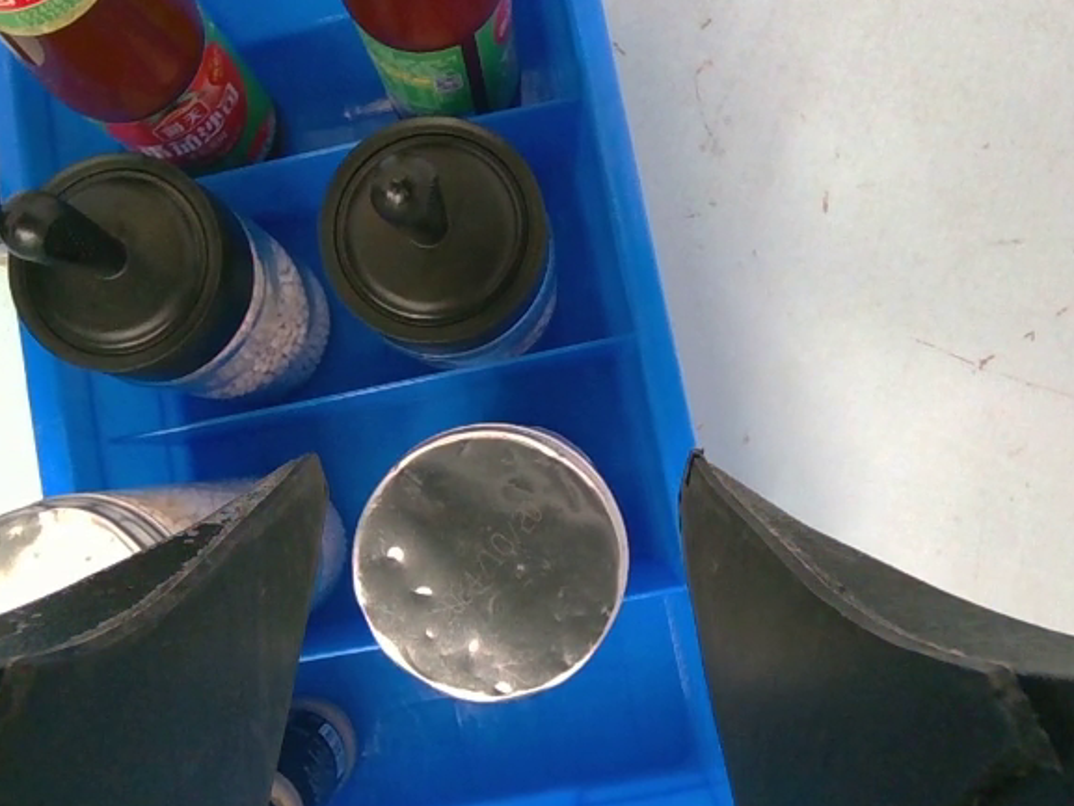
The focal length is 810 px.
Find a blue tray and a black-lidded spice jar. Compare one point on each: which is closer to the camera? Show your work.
Blue tray: pixel (590, 758), depth ≈ 30.9 cm
Black-lidded spice jar: pixel (438, 255), depth ≈ 21.1 cm
Compare the depths: 21.1 < 30.9
Closer: black-lidded spice jar
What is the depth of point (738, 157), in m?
0.326
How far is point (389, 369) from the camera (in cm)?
32.3
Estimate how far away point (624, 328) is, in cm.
25.7
